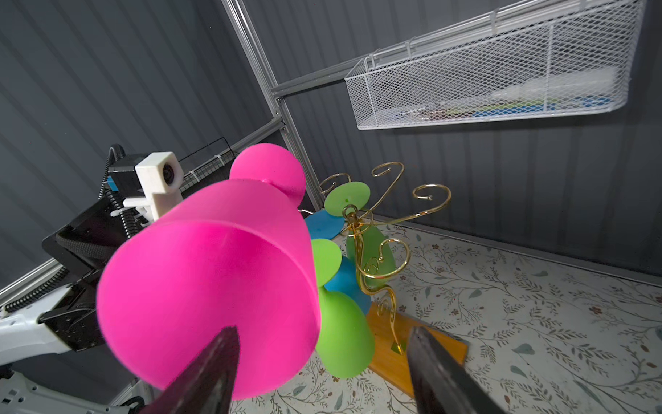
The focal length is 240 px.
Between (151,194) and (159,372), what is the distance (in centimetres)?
16.9

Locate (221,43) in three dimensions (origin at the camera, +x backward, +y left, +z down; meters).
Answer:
(-0.730, 0.338, -0.471)

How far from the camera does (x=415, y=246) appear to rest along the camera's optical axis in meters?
0.702

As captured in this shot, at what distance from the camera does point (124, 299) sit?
3.76 inches

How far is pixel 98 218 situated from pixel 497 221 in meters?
0.748

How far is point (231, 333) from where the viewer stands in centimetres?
8.9

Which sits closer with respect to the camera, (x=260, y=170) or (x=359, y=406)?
(x=260, y=170)

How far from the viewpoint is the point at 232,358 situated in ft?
0.292

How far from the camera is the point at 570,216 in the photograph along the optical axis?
505 millimetres

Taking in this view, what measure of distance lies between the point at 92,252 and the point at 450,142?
25.24 inches

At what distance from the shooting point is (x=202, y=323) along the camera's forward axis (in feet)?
0.391

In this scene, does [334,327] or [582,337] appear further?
[582,337]

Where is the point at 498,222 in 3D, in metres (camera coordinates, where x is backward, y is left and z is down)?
(-0.614, -0.410, 0.035)

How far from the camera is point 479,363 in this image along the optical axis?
44.6 cm

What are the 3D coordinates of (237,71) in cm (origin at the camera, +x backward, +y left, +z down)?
(-77.7, 30.5, -41.4)

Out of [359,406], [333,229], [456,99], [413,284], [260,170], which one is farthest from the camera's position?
[413,284]

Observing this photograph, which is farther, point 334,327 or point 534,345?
point 534,345

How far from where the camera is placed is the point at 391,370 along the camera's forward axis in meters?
0.470

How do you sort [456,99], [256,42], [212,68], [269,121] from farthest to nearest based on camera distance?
[269,121], [256,42], [212,68], [456,99]

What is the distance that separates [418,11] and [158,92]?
2.162ft

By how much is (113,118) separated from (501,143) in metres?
0.891

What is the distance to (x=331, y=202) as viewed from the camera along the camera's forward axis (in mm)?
394

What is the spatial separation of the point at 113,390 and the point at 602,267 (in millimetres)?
1199
